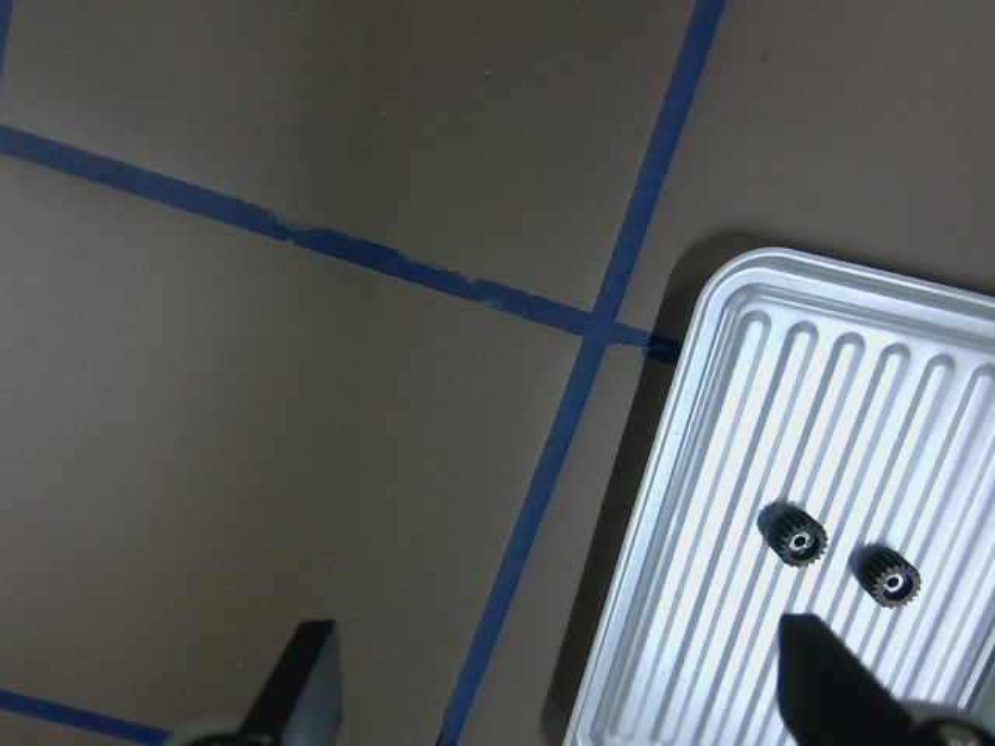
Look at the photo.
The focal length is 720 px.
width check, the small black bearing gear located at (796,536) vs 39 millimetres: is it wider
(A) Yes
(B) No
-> B
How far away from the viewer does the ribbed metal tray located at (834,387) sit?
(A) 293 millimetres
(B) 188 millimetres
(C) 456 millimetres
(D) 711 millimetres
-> A
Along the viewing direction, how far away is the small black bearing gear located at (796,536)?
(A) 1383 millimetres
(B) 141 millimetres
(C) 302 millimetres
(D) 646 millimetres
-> C
